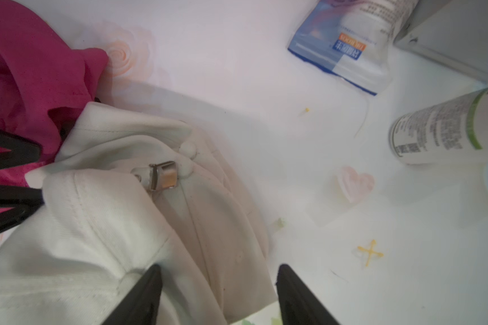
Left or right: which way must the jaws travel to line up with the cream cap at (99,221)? Left.
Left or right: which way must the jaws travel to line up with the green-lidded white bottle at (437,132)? Right.
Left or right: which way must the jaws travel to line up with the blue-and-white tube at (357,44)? Right.
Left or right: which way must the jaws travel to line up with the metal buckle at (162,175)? Left.
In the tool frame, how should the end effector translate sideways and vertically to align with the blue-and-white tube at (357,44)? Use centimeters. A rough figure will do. 12 cm to the right; 10 cm up.
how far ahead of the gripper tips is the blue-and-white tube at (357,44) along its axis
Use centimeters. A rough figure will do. 14 cm.
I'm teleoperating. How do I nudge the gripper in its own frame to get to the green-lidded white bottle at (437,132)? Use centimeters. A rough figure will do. 17 cm to the right; 4 cm up; 8 cm forward.
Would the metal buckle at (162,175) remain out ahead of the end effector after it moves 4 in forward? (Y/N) N.
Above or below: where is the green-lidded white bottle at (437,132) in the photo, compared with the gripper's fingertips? Above.
